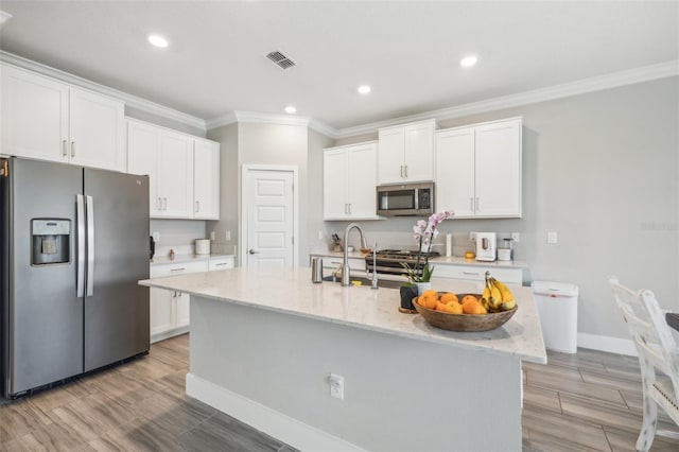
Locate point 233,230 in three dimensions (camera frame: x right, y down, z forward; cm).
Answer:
(-139, 6, 409)

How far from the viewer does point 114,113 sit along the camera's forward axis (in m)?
3.10

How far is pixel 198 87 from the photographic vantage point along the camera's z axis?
3.32 metres

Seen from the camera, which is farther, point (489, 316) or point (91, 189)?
point (91, 189)

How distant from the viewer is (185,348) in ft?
10.6

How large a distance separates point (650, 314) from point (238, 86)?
11.9 feet

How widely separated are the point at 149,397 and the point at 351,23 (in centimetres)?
311

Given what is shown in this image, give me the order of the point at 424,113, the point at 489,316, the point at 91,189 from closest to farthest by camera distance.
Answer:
the point at 489,316
the point at 91,189
the point at 424,113

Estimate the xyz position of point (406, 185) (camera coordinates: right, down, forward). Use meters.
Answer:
(0.84, -0.51, 3.86)

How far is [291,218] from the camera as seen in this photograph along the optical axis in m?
4.23

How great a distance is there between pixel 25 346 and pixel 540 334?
322 centimetres

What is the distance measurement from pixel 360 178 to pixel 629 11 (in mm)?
2857

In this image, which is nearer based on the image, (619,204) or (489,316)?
(489,316)

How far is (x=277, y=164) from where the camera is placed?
418cm

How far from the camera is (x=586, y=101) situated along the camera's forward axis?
10.6 feet

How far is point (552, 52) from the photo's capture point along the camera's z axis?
2641 millimetres

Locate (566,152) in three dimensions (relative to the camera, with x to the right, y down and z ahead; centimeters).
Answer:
(243, -79, 333)

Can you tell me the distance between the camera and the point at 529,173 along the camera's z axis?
137 inches

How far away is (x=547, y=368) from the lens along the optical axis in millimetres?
2725

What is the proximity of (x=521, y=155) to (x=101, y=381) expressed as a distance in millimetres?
4466

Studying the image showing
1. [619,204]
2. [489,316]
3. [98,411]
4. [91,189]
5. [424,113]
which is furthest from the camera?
[424,113]

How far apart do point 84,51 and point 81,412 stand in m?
2.80

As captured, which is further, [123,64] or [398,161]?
[398,161]
